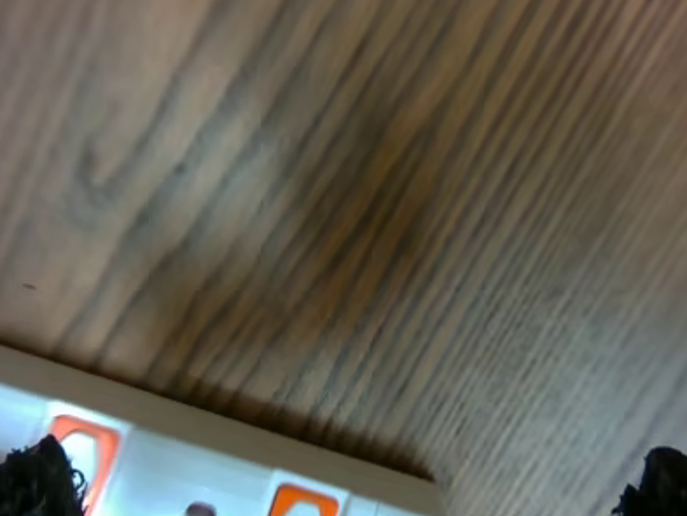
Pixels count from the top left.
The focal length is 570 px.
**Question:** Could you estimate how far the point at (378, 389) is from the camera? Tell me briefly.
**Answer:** 15.3 centimeters, roughly.

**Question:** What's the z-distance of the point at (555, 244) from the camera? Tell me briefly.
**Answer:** Around 14.6 centimeters.

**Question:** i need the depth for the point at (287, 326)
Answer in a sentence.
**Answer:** It's roughly 14.9 centimeters from the lens.

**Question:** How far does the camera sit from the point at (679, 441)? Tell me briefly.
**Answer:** Depth: 15.8 centimeters.

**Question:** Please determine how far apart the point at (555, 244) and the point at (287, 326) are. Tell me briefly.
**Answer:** Looks like 7.3 centimeters.

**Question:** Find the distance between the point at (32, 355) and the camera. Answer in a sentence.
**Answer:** I'd estimate 14.6 centimeters.

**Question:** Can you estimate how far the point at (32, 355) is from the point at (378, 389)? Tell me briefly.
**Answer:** Around 8.9 centimeters.

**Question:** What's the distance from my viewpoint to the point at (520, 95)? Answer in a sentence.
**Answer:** It's roughly 13.9 centimeters from the lens.

